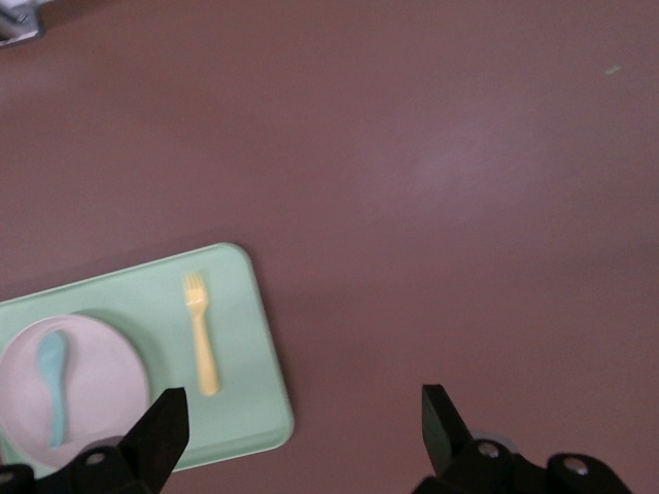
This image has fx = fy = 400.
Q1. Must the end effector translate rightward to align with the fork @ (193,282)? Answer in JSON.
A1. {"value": false}

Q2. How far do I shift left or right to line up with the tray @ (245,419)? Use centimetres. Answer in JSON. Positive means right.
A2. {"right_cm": -9.6}

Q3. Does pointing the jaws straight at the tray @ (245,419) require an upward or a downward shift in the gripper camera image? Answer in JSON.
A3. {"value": "down"}

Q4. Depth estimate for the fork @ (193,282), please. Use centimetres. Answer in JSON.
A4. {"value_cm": 49.6}

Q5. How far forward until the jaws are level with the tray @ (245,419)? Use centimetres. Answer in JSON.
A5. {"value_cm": 31.9}

